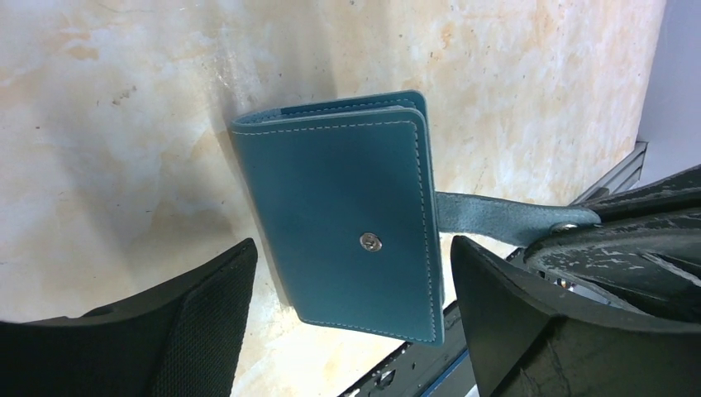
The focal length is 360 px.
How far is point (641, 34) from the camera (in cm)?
46.7
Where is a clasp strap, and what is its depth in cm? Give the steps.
Pixel: (496, 220)
Edges: (513, 245), (518, 201)
Size in the image = √((518 − 513)² + (245 − 201)²) = 44 px
Physical size ≈ 1.7 cm
Distance = focal length × physical size ÷ size in the image = 360 × 1.7 ÷ 44 = 13.9 cm
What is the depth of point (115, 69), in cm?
11.4
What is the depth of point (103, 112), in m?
0.115
